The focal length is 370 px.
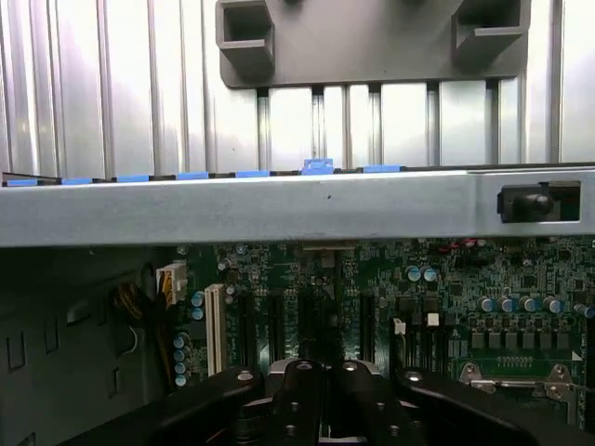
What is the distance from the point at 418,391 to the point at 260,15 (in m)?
0.224

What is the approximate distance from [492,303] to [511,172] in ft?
0.547

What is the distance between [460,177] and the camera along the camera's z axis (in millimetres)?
91

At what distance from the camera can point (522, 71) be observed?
24.3 cm

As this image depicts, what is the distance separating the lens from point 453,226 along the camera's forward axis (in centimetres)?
9.1

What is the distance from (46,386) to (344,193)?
154 millimetres

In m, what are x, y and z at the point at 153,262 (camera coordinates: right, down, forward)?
(-0.097, 0.024, 0.248)

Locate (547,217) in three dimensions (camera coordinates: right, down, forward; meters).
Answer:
(0.063, -0.002, 0.091)

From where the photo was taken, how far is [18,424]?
0.141m

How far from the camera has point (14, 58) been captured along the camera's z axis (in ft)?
0.896

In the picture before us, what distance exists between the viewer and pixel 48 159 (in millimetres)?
276

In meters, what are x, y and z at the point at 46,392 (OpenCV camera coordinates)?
(-0.107, 0.070, 0.154)

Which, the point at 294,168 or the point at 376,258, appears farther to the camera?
the point at 294,168

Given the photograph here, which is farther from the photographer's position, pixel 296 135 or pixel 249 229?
pixel 296 135

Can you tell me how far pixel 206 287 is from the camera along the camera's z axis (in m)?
0.253

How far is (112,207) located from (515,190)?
10.5 cm

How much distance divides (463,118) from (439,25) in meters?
0.064

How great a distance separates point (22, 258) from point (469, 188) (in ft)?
0.525

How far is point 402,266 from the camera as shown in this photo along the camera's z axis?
0.788ft

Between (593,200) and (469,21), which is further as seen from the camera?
(469,21)

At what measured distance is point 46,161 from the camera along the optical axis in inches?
10.87
